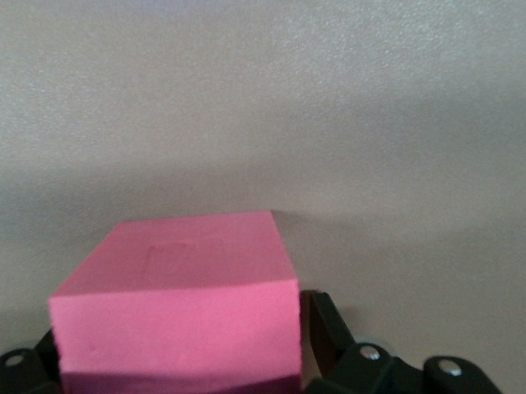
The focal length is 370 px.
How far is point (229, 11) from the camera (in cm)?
13.5
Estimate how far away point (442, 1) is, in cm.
13.3
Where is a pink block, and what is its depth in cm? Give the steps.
Pixel: (181, 305)
Endpoints: (49, 302), (298, 302)
Size in pixels = 298 - 49 = 249 px
True size ≈ 6.2 cm
Distance = focal length × true size / size in pixels = 370 × 6.2 / 249 = 9.2 cm
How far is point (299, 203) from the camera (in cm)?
14.3
